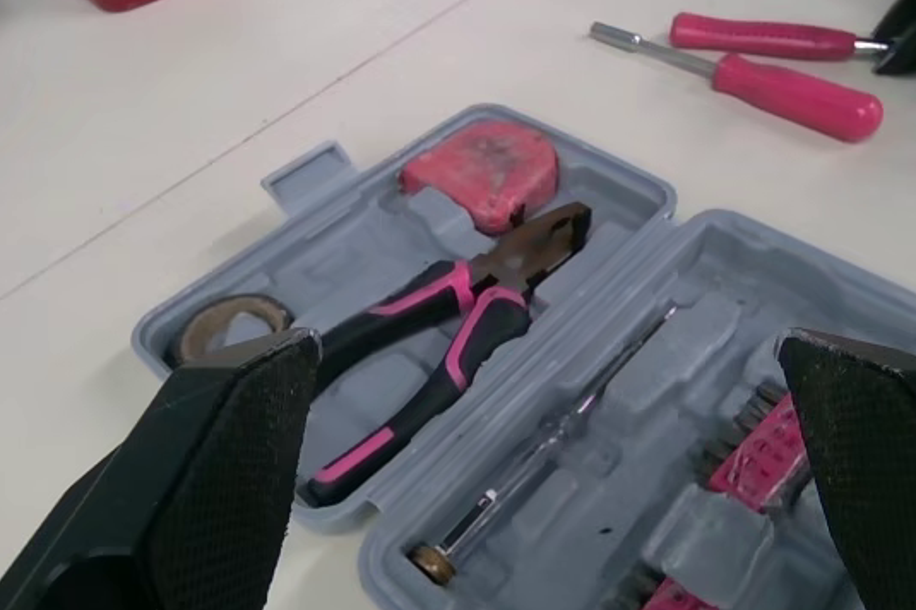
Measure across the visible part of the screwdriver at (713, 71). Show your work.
Real span: about 17.1 cm
Opposite edges: (591, 32), (880, 125)
Apparent span = sqrt((880 - 591)^2 + (125 - 32)^2) = 304 px
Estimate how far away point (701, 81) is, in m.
0.375
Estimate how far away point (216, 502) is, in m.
0.066
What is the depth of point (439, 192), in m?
0.295
